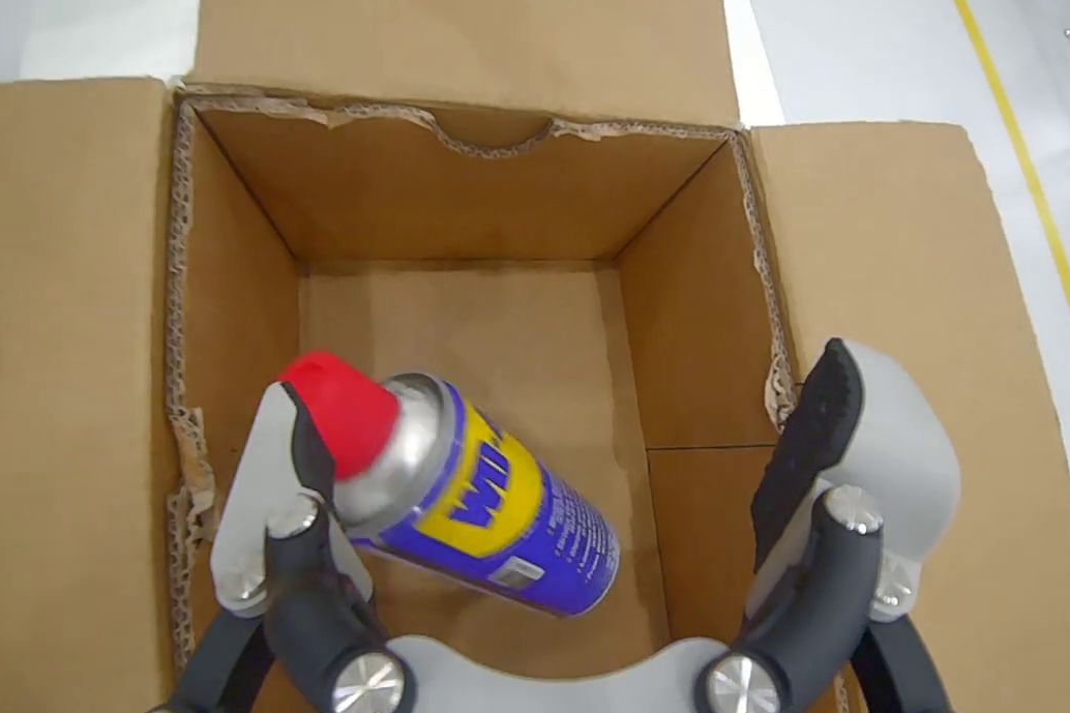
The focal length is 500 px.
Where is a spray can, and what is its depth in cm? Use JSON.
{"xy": [434, 487], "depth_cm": 14.9}
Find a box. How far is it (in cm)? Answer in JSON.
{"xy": [452, 139], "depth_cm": 20.9}
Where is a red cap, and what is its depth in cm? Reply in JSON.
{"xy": [351, 408], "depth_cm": 13.5}
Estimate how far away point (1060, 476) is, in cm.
20.5
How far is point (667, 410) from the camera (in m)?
0.307
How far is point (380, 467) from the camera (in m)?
0.142
